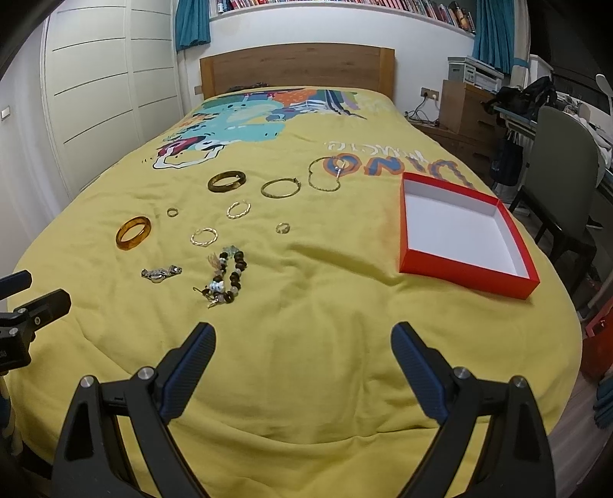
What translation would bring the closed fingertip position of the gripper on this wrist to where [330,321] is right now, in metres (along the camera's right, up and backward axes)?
(0.024, -0.022, -0.082)

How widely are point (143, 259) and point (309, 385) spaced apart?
0.927ft

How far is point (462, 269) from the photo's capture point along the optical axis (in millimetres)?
216

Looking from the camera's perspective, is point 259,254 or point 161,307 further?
point 259,254

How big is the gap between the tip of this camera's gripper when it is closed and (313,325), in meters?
0.08

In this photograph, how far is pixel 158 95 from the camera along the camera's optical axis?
4.097 feet

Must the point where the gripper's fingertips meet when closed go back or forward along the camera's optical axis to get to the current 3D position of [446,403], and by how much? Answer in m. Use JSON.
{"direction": "back", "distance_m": 0.075}

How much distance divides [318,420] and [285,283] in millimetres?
140

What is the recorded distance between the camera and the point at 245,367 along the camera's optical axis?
18.0 cm

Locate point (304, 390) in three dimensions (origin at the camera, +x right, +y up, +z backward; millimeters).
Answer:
(1, -108, -170)

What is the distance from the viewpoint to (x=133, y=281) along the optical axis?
0.26 meters

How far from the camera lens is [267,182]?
0.41 m

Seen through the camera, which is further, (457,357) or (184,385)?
(457,357)

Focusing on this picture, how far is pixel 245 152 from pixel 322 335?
1.662ft

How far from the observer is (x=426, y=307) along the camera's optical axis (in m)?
0.22

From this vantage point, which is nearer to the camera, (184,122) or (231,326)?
(231,326)

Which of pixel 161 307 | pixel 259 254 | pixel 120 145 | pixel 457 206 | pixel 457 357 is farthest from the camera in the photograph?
pixel 120 145

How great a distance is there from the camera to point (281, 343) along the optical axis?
0.20m

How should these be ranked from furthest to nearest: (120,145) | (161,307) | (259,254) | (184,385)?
(120,145)
(259,254)
(161,307)
(184,385)

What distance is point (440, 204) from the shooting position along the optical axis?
1.176ft

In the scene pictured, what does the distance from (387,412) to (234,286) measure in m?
0.19

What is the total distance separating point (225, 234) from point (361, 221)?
18.8 centimetres

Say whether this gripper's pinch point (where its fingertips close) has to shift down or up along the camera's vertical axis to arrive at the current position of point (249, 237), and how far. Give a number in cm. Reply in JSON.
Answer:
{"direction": "up", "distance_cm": 6.4}

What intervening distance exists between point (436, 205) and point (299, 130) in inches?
21.42

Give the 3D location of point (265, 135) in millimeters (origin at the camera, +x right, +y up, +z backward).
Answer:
(-121, 391, -672)

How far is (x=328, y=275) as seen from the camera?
259mm

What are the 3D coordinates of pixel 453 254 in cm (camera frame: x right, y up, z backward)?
(20.6, 0.5, -27.6)
